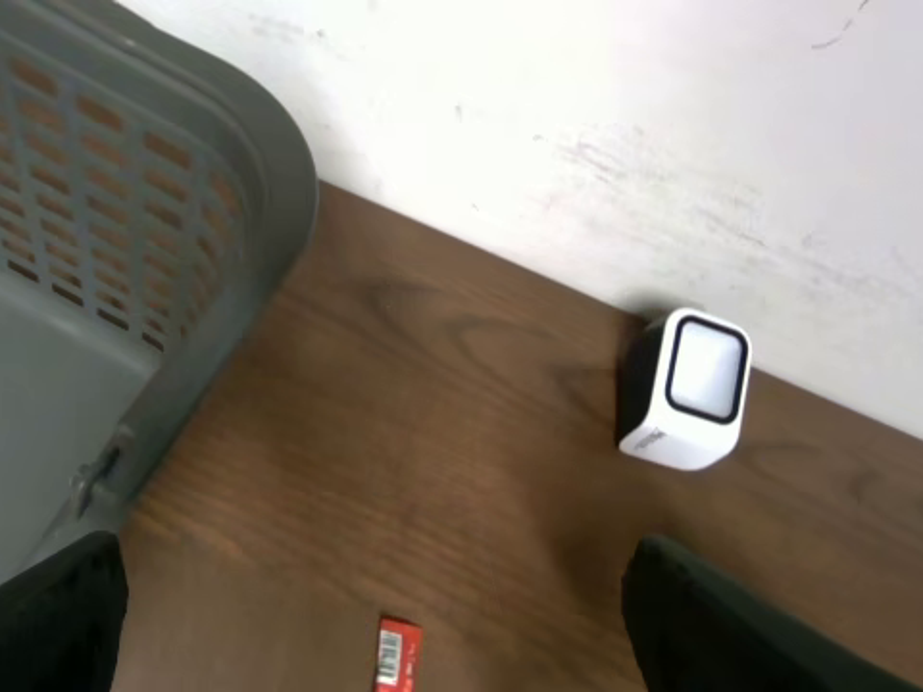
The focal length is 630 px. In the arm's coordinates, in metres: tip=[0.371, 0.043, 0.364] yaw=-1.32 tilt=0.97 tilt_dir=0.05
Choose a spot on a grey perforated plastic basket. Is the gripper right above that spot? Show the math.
Grey perforated plastic basket: at (33, 189)
Spot straight below the gripper: (206, 647)
Offset right in the image: about -0.143 m
Offset up in the image: about 0.246 m
Image right, in the arm's axes = (cos(yaw), sin(yaw)) = (cos(-1.32), sin(-1.32)) = (0.248, -0.969)
Image up, in the arm's axes = (-sin(yaw), cos(yaw)) = (0.969, 0.248)
Move = offset right * image right + offset up * image up = -0.143 * (0.248, -0.969) + 0.246 * (0.969, 0.248) = (0.203, 0.200) m
Goal = tip + move = (0.371, 0.043) + (0.203, 0.200) = (0.574, 0.243) m
Distance to move = sqrt(0.203^2 + 0.200^2) = 0.285 m
Lined up (within 0.02 m)? 0.285 >= 0.02, so no
